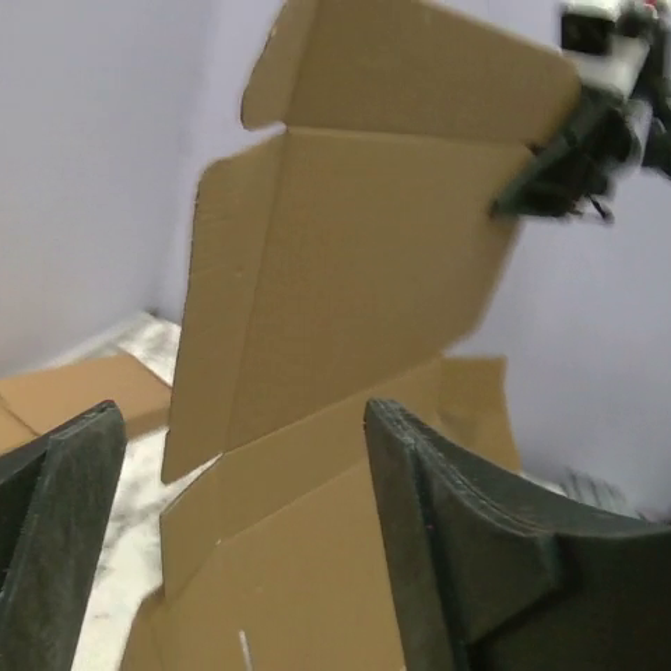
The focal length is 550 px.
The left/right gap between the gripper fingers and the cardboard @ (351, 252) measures 53 mm right.
